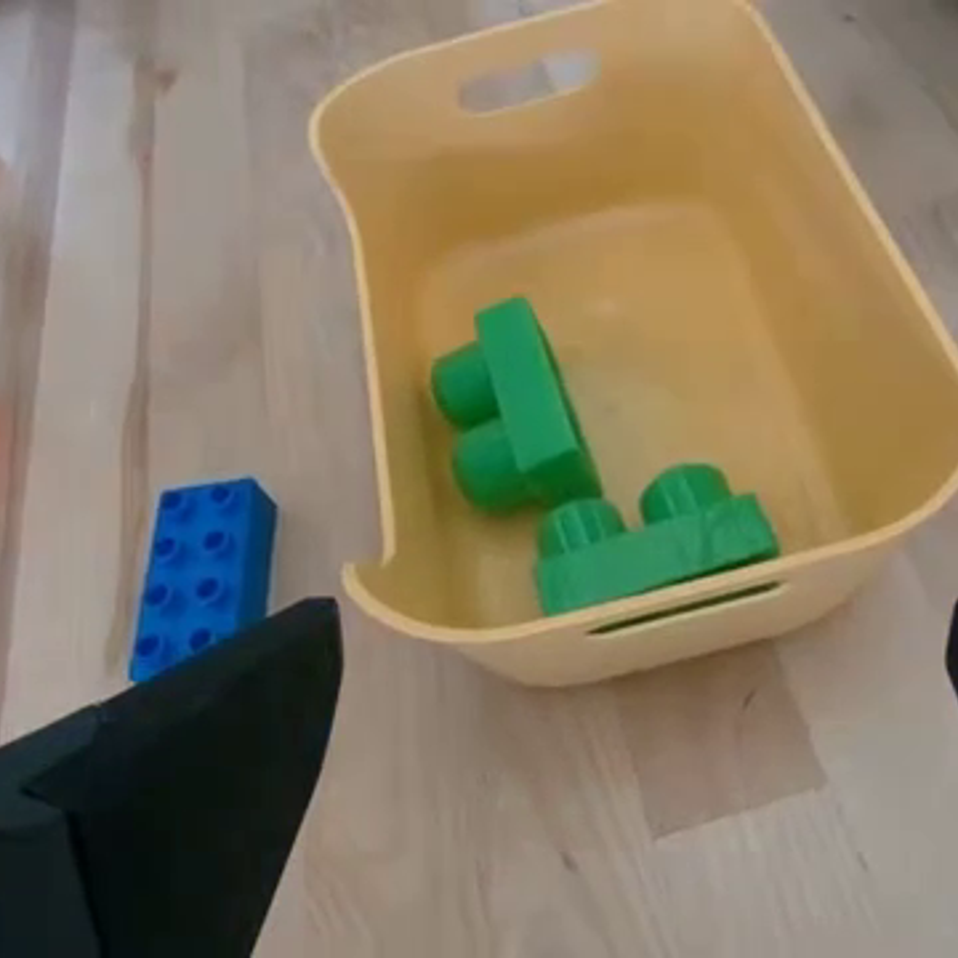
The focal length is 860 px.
Q1. From which side should air be blown at the blue block at <214, 530> to move it away from the photo's middle, left or right?
A1. Right

Q2. Which way does the blue block at <214, 530> travel if it's shoved outward, away from the photo's middle, right or left?
A2. Left

Q3. Compared with panning left, does panning the camera right carry more or less chance of the yellow-orange bin at <645, 200> blocking the middle of the view?
A3. More

